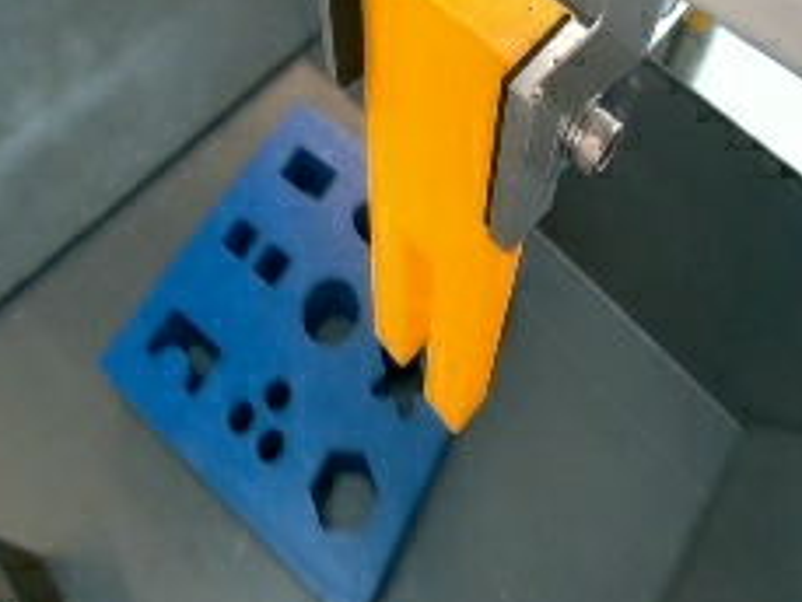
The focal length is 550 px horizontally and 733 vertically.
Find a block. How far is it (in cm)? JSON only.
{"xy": [257, 358], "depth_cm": 38.8}
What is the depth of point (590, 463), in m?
0.408
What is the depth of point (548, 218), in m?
0.481
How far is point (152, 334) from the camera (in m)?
0.396
